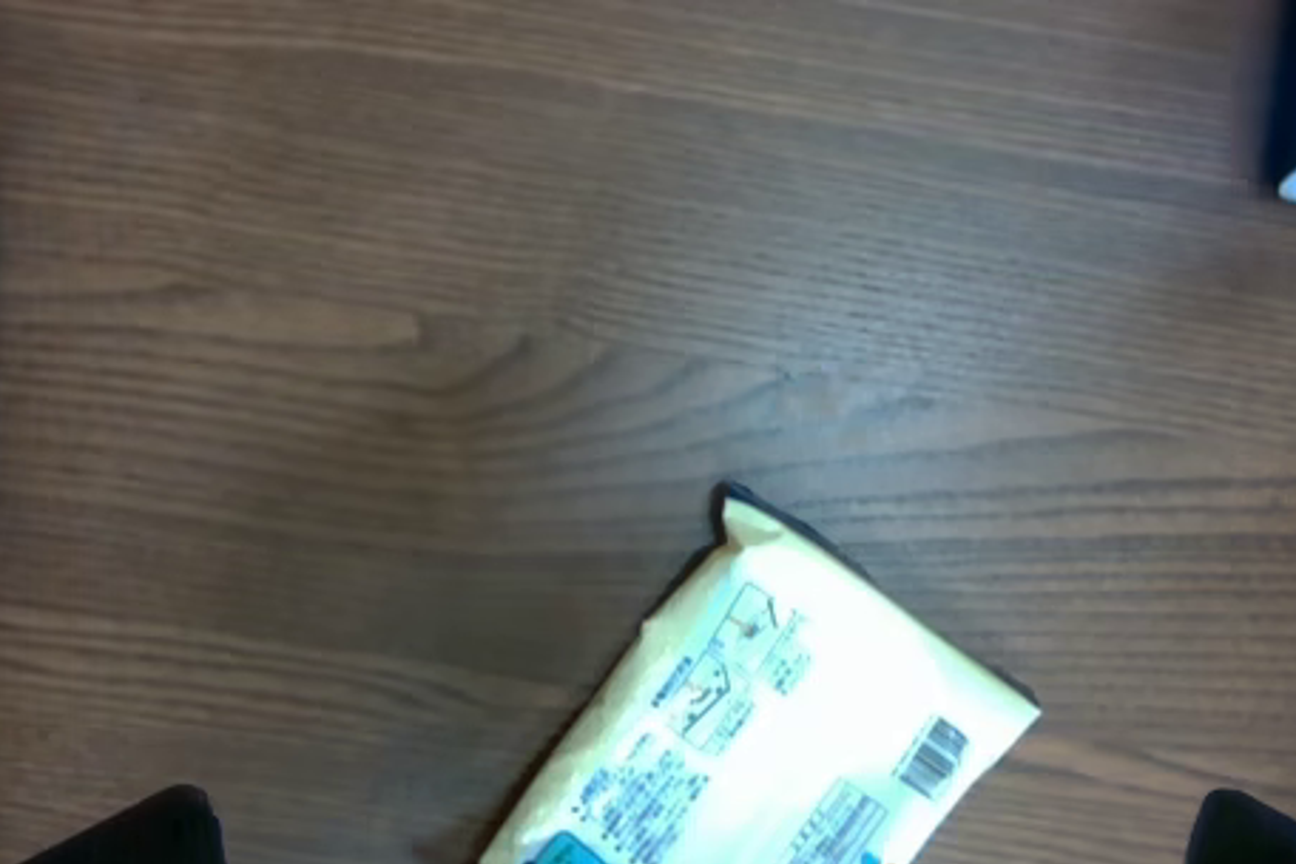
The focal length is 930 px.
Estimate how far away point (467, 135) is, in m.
0.326
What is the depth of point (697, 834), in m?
0.316
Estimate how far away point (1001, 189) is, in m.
0.338
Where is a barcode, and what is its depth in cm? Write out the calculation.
Location: (942, 748)
Opposite edges: (915, 790), (954, 728)
Span in pixels = sqrt((954 - 915)**2 + (790 - 728)**2) = 73 px
True span ~ 2.5 cm
Distance = focal length * true span / span in pixels = 930 * 2.5 / 73 = 31.8 cm
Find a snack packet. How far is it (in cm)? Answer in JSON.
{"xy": [788, 734], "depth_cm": 31.9}
